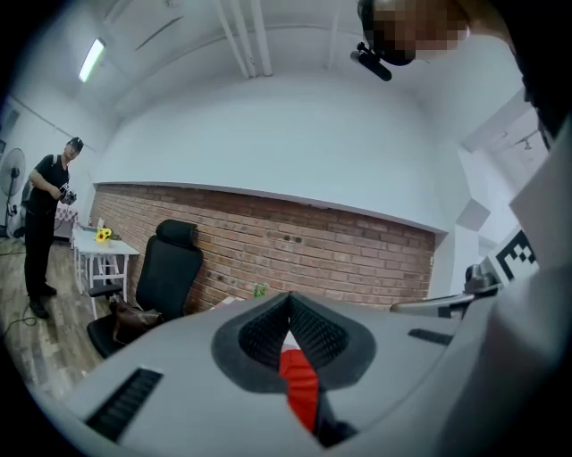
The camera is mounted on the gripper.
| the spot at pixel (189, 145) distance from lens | 34.3 inches. |
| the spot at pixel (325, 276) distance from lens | 30.6 inches. |
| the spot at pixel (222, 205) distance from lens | 35.5 inches. |
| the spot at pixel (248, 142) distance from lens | 32.0 inches. |
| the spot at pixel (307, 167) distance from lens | 29.4 inches. |
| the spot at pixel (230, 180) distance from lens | 30.5 inches. |
